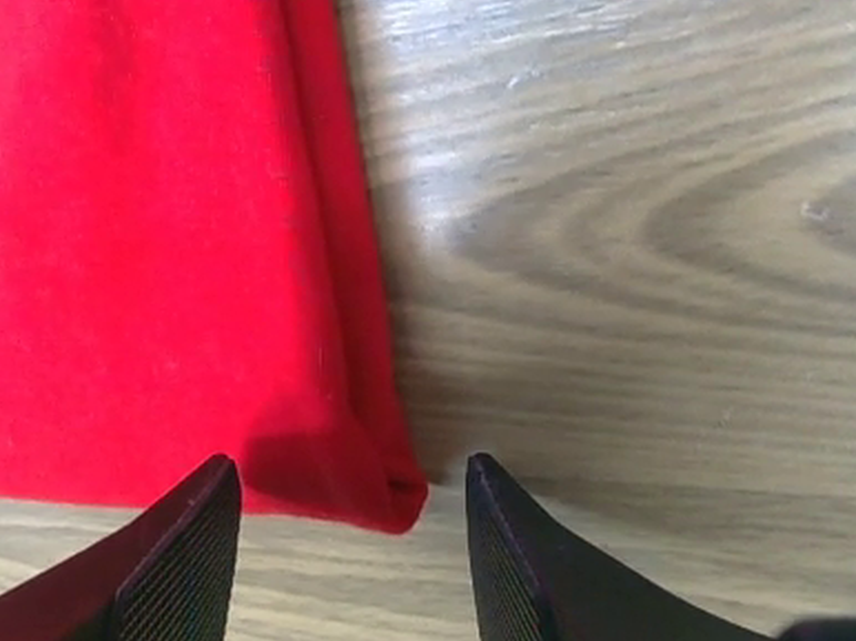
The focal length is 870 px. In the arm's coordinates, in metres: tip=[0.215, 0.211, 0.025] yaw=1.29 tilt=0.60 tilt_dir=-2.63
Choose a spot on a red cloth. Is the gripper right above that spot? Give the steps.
Red cloth: pixel (18, 218)
Going straight down, the gripper lands at: (358, 464)
Offset right in the image ~ -0.073 m
Offset up in the image ~ 0.035 m
Image right, in the arm's axes = (cos(yaw), sin(yaw)) = (cos(1.29), sin(1.29)) = (0.277, 0.961)
Image up, in the arm's axes = (-sin(yaw), cos(yaw)) = (-0.961, 0.277)
Move = offset right * image right + offset up * image up = -0.073 * (0.277, 0.961) + 0.035 * (-0.961, 0.277) = (-0.054, -0.060) m
Target = tip + move = (0.215, 0.211) + (-0.054, -0.060) = (0.161, 0.151) m
Distance to move = sqrt((-0.054)**2 + (-0.060)**2) = 0.081 m
Lined up (within 0.02 m)? 0.081 >= 0.02, so no
